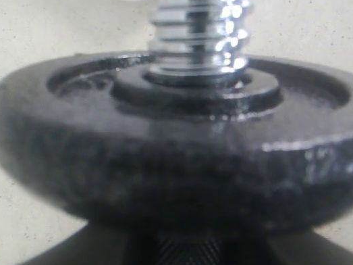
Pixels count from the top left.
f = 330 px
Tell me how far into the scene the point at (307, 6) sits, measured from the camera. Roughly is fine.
9 inches
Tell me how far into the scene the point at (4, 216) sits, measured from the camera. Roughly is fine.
8 inches
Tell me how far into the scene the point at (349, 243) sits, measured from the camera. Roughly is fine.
8 inches
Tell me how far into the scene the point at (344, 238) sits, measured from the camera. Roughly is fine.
8 inches
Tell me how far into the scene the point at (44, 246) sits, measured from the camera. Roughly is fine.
8 inches
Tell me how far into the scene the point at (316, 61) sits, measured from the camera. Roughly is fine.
9 inches
